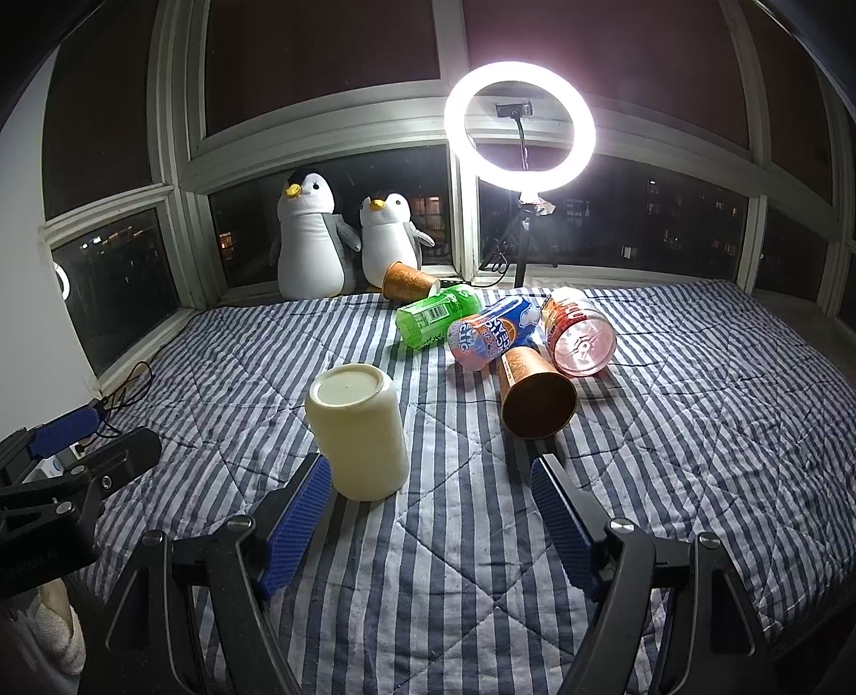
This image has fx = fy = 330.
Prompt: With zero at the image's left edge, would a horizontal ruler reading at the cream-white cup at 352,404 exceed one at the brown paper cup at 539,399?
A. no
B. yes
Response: A.

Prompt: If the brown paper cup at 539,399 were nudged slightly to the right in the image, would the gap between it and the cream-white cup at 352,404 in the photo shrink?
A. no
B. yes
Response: A.

